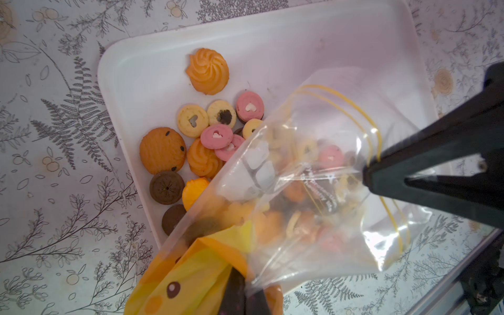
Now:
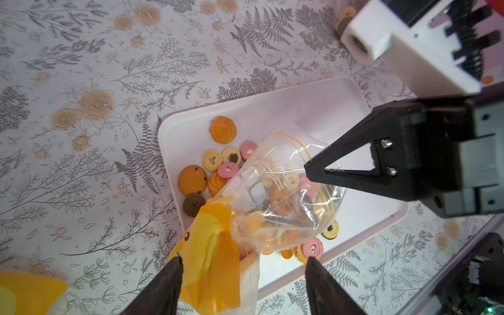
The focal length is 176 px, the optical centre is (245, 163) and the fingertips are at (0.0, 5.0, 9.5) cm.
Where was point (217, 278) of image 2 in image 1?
out of view
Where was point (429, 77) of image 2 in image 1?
out of view
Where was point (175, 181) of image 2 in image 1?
[134, 152]
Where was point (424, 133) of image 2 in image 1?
out of view
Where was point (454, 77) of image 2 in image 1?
out of view
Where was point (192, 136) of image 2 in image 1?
[159, 80]
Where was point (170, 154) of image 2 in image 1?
[124, 109]
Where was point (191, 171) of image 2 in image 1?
[160, 137]
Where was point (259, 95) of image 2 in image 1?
[263, 16]
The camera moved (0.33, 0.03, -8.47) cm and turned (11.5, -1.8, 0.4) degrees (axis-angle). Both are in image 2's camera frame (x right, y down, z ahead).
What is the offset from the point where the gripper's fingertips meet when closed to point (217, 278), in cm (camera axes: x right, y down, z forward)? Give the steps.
In image 1: out of view, so can't triangulate
Depth by eye ~ 13.6 cm
Right of the camera ~ -2.2 cm
Down from the camera ~ 8.3 cm
From the fingertips = (right, down, depth) - fingertips = (-2.2, 8.3, 13.6) - (0.0, 5.0, 9.5) = (-2.2, 3.3, 4.1) cm
Between the fingers? no
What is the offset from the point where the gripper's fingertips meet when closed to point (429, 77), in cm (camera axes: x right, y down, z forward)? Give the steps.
In image 1: out of view, so can't triangulate
Depth by eye ~ 10.2 cm
Right of the camera ~ 10.6 cm
Down from the camera ~ -4.7 cm
From the fingertips = (right, down, depth) - fingertips = (10.6, -4.7, 10.2) - (0.0, 5.0, 9.5) = (10.6, -9.7, 0.7) cm
Between the fingers? no
